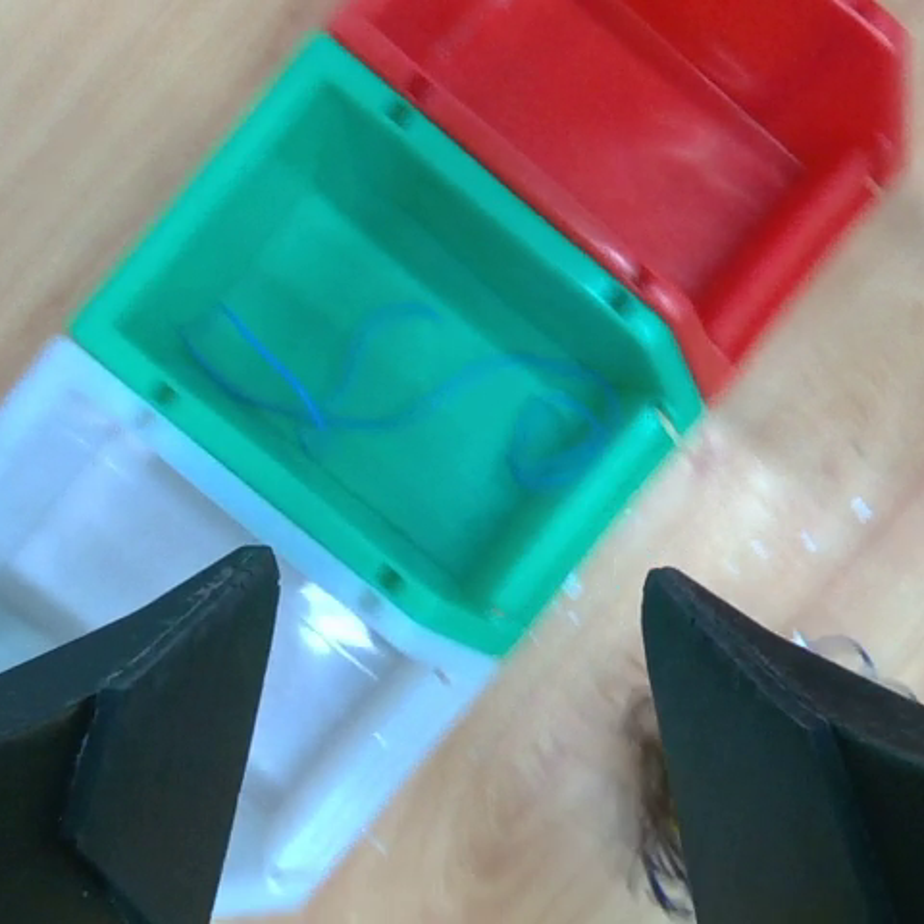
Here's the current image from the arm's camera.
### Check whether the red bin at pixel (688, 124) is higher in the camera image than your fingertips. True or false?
True.

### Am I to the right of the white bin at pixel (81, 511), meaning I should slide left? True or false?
True.

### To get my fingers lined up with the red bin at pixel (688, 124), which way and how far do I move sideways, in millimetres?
Right 88 mm.

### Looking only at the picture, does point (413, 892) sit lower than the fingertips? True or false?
True.

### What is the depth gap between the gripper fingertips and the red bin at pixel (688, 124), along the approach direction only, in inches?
~9.5 in.

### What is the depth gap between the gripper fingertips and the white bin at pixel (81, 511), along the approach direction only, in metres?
~0.113 m.

